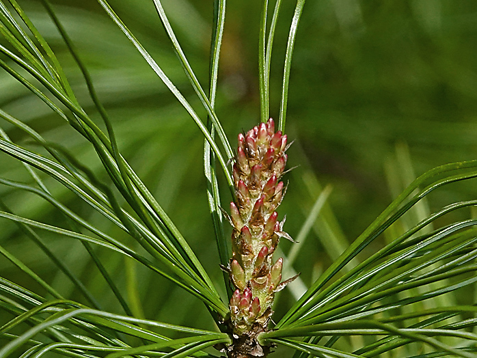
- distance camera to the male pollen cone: 187 mm
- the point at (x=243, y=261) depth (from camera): 189 mm
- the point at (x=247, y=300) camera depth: 186 mm
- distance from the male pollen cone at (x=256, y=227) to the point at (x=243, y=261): 7 mm
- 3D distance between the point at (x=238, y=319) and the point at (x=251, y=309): 3 mm
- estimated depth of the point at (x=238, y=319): 188 mm
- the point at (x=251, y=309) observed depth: 187 mm
